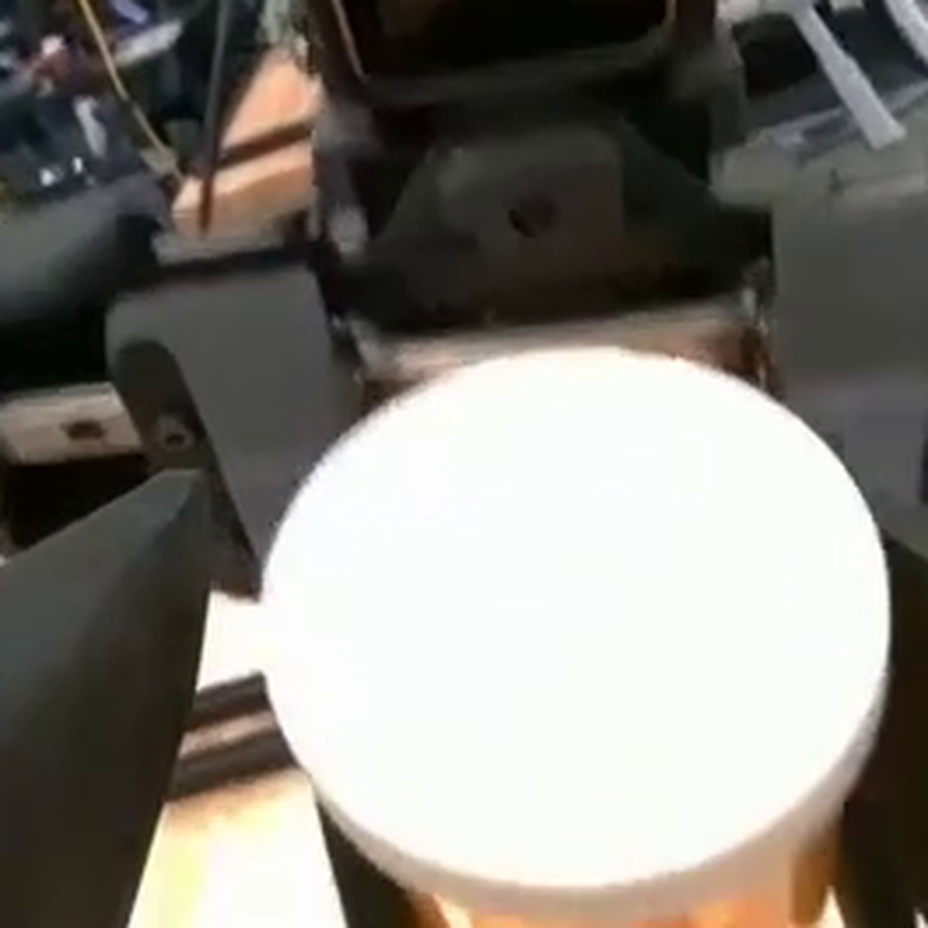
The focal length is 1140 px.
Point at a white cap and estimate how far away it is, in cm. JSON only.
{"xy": [579, 628], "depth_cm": 8.1}
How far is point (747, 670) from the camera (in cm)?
7.7
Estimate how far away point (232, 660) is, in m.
0.765
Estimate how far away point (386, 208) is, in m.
0.154
